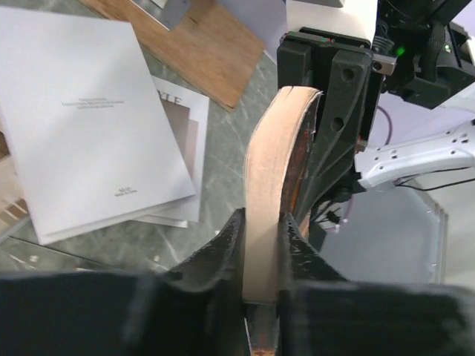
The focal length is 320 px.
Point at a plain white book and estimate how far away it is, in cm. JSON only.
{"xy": [98, 159], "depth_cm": 36.7}
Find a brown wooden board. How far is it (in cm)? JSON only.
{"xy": [209, 50], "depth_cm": 62.9}
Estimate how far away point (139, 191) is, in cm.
38.3
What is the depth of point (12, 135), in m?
0.323
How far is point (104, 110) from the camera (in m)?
0.391
